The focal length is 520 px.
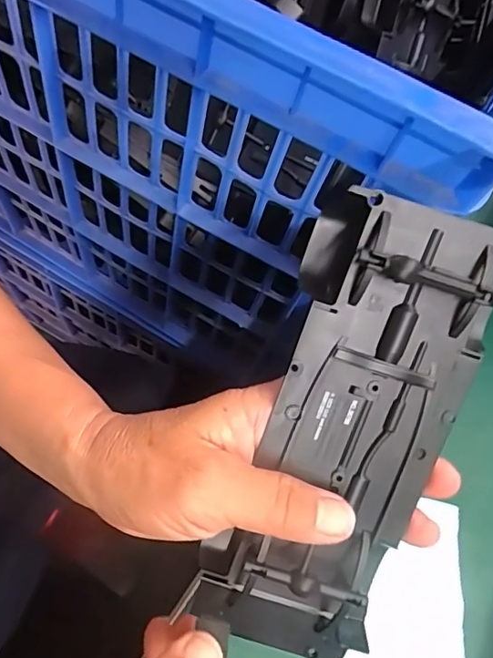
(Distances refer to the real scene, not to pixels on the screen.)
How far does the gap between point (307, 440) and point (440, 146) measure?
172mm

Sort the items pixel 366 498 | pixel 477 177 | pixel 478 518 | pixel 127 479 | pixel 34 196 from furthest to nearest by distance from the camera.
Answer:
pixel 34 196 > pixel 478 518 > pixel 477 177 > pixel 366 498 > pixel 127 479

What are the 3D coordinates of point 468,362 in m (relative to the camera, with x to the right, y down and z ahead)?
(0.083, 0.013, 0.208)

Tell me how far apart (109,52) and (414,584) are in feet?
1.21

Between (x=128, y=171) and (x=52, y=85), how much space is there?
0.08 m

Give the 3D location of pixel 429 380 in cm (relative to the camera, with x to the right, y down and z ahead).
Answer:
(6.8, 2.0, 20.5)

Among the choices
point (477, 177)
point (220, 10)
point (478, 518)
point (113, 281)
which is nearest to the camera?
point (220, 10)

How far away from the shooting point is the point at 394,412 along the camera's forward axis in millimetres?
208

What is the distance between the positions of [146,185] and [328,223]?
9.74 inches

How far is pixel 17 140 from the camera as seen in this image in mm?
469

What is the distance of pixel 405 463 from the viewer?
21.2 cm

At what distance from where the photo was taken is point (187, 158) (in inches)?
14.65

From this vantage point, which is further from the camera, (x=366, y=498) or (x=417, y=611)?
(x=417, y=611)

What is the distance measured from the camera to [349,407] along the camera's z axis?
207 millimetres

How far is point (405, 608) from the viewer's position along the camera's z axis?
0.934ft

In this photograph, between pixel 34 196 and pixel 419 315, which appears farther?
pixel 34 196

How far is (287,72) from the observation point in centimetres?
28.6

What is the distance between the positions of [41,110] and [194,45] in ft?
0.59

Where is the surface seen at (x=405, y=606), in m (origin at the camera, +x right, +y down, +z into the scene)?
(0.084, 0.150, 0.285)

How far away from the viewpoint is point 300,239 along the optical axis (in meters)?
0.41

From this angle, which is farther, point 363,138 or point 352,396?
point 363,138

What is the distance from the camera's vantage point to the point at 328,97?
28.8 cm

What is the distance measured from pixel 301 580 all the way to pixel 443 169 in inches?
8.57
